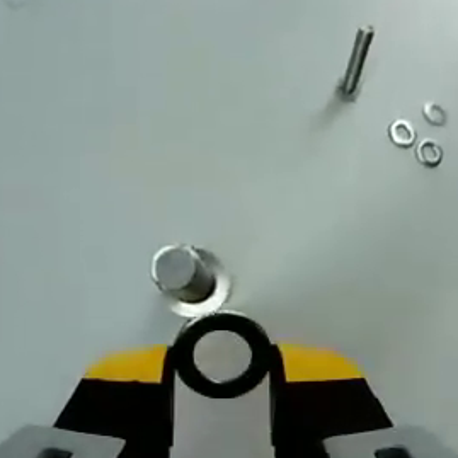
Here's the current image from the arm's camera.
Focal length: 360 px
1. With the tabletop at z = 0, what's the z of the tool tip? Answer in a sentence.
The fingertips are 2.6 inches off the tabletop.
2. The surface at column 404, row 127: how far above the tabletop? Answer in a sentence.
Relative to the tabletop, the height of the surface at column 404, row 127 is 0.0 inches.
